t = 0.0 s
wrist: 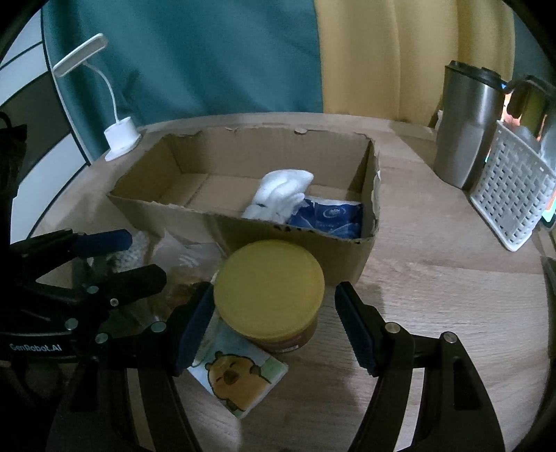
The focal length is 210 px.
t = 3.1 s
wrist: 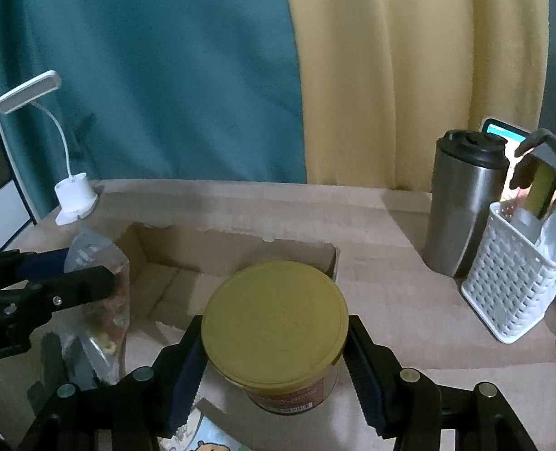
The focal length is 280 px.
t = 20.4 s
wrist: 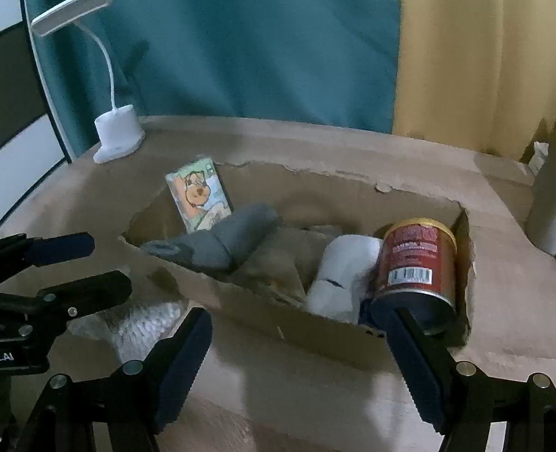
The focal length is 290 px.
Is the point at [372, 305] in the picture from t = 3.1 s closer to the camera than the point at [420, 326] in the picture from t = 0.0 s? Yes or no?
no

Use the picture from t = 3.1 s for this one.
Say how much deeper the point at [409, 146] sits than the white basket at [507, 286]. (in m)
0.233 m

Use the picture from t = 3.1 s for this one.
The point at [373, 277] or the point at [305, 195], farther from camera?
the point at [305, 195]

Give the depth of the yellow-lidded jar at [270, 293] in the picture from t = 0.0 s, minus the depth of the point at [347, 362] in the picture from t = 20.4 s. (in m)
-0.081 m

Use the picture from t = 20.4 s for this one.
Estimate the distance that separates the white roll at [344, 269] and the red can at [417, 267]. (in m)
0.059 m

